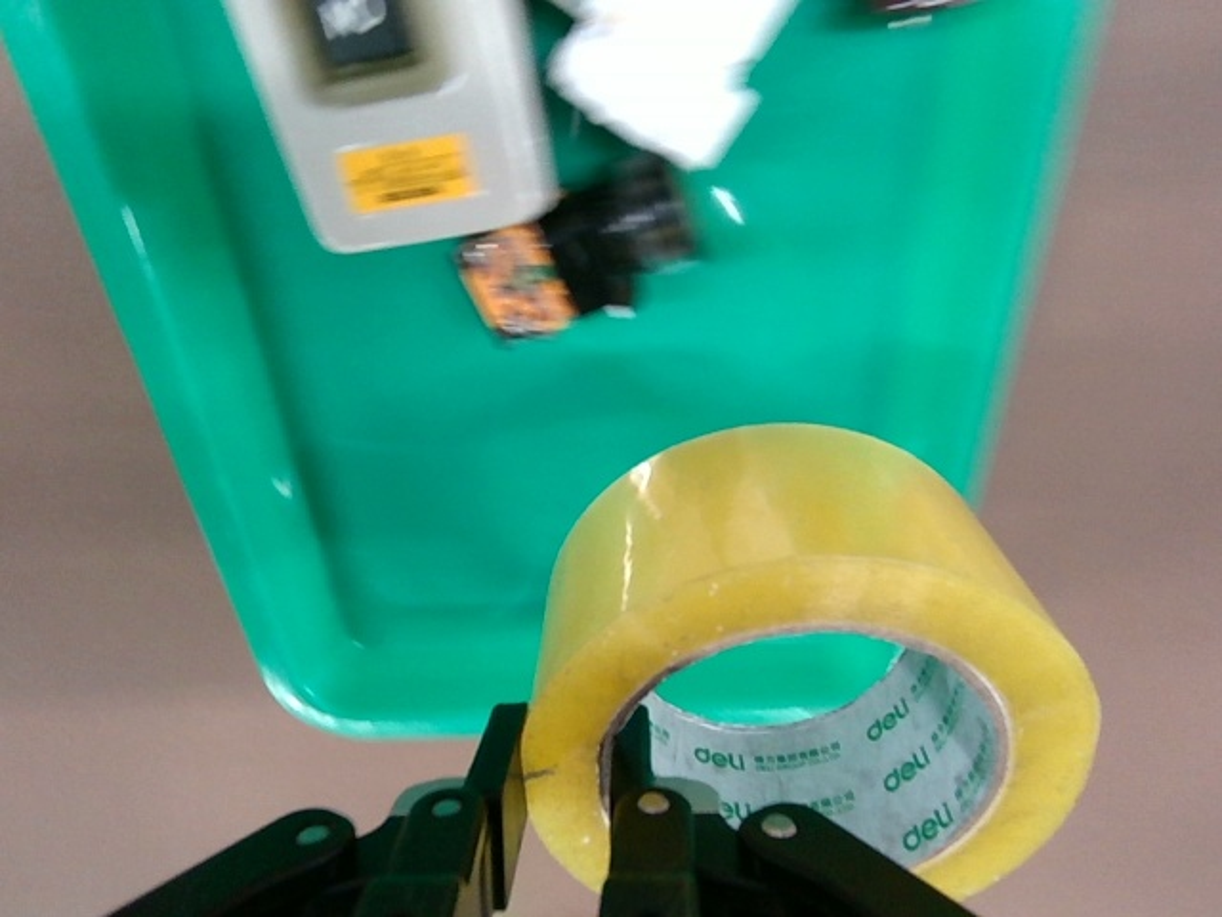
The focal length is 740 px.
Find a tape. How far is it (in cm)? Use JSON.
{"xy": [757, 533], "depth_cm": 11.8}
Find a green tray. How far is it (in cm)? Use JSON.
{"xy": [392, 467], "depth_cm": 27.3}
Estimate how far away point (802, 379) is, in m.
0.255
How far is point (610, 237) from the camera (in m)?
0.201
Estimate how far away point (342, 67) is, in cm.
16.0
